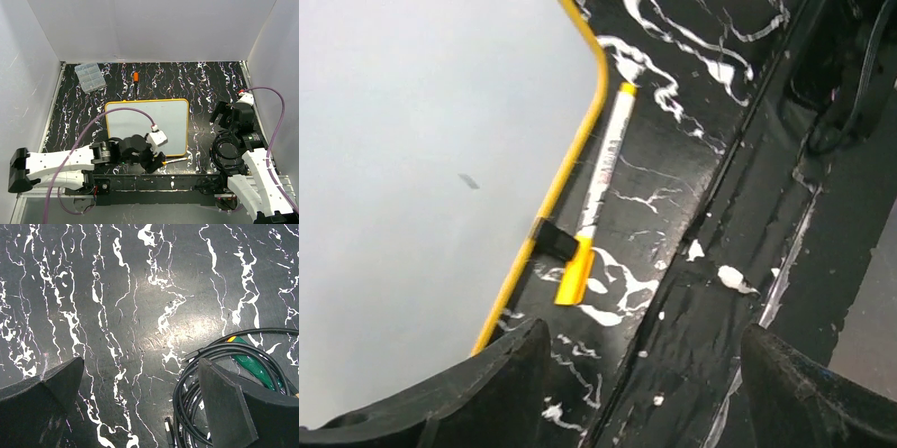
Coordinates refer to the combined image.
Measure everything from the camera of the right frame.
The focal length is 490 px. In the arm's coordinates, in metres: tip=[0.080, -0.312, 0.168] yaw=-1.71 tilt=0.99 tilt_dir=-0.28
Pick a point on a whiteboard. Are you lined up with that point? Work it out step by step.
Whiteboard: at (352, 168)
Spot straight below the gripper: (595, 328)
Gap right in the picture ~ -0.100 m
Gap up in the picture ~ 0.058 m
Picture right, in the arm's axes = (cos(yaw), sin(yaw)) = (cos(-1.71), sin(-1.71)) = (-0.139, -0.990)
Picture up, in the arm's axes = (-sin(yaw), cos(yaw)) = (0.990, -0.139)
Move = gap right * picture right + gap up * picture up = -0.100 * (-0.139, -0.990) + 0.058 * (0.990, -0.139) = (0.071, 0.091) m
Goal = tip + move = (0.080, -0.312) + (0.071, 0.091) = (0.151, -0.221) m
Distance to move = sqrt(0.071**2 + 0.091**2) = 0.115 m
Lined up (within 0.02 m)? 0.115 >= 0.02, so no
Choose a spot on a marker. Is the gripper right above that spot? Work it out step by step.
Marker: at (597, 186)
Spot straight below the gripper: (595, 328)
Gap right in the picture ~ -0.001 m
Gap up in the picture ~ 0.086 m
Picture right, in the arm's axes = (cos(yaw), sin(yaw)) = (cos(-1.71), sin(-1.71)) = (-0.139, -0.990)
Picture up, in the arm's axes = (-sin(yaw), cos(yaw)) = (0.990, -0.139)
Move = gap right * picture right + gap up * picture up = -0.001 * (-0.139, -0.990) + 0.086 * (0.990, -0.139) = (0.085, -0.011) m
Goal = tip + move = (0.080, -0.312) + (0.085, -0.011) = (0.165, -0.323) m
Distance to move = sqrt(0.085**2 + (-0.011)**2) = 0.086 m
Lined up (within 0.02 m)? 0.086 >= 0.02, so no
